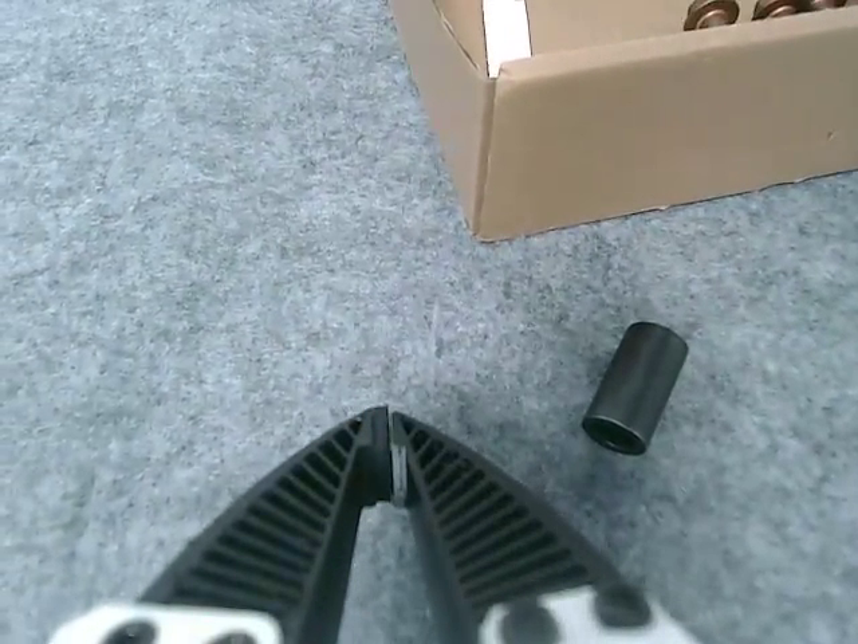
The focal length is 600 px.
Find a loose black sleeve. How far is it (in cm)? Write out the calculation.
Location: (637, 389)
Opposite edges: (608, 448), (665, 328)
Apparent span = √((665 − 608)² + (448 − 328)²) = 133 px
Physical span ≈ 3.7 cm
Depth = focal length × physical span / apparent span = 600 × 3.7 / 133 = 16.7 cm
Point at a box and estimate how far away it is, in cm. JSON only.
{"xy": [645, 128], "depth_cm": 17.2}
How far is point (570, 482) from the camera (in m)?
0.166
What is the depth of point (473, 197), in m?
0.187
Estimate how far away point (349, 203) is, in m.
0.212
